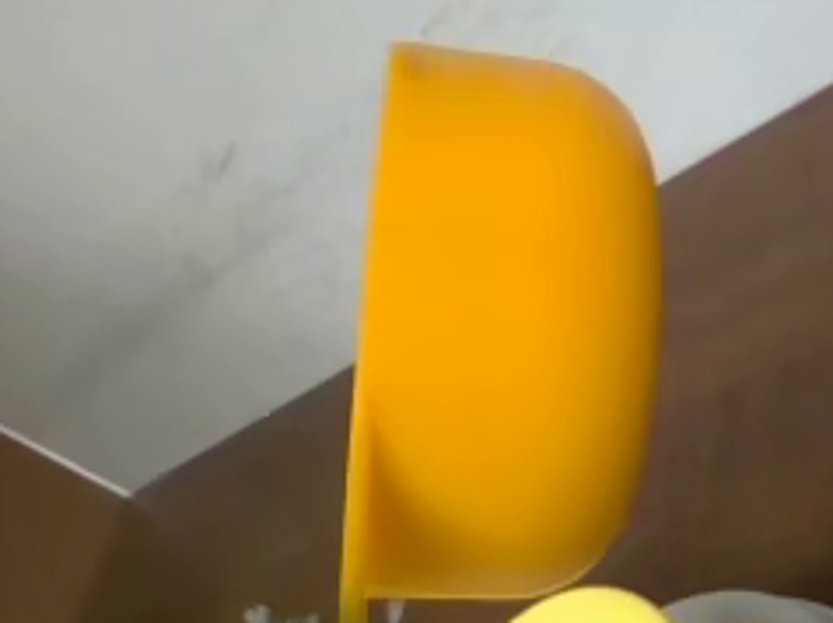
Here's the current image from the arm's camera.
> From this photo, how wide is the yellow scoop at (x=509, y=320) (m)? Number only.
0.029
> Please estimate the real-world length of the yellow scoop at (x=509, y=320), taking its longest visible dimension. Measure in m. Number only.
0.054
> how far away is the yellow scoop at (x=509, y=320) from the camera in this shot
Measure in m. Number only.
0.105
